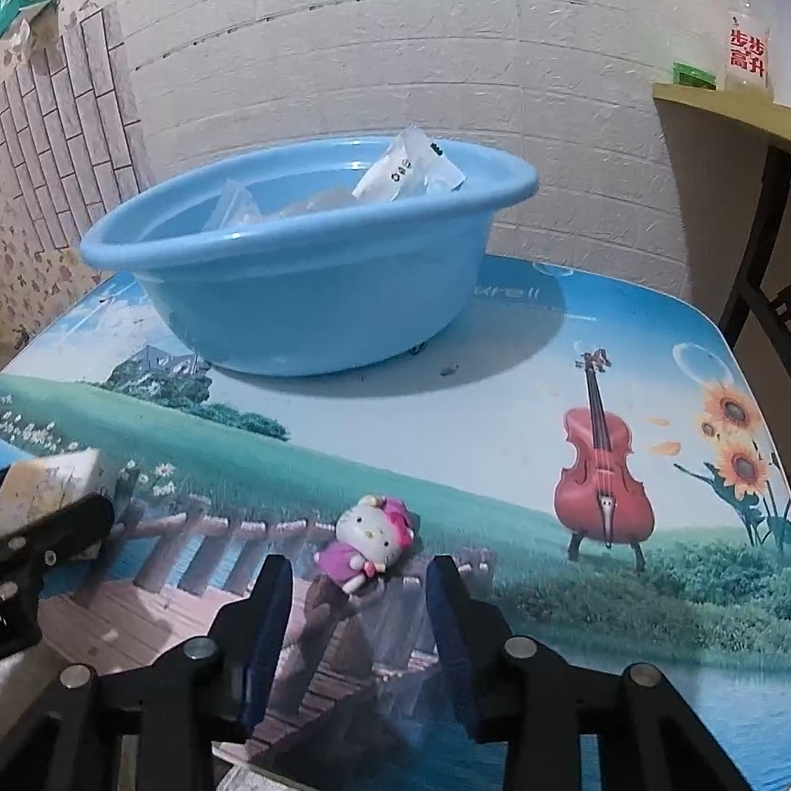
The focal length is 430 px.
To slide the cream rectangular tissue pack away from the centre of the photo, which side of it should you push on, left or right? right
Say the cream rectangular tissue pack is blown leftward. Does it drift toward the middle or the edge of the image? the edge
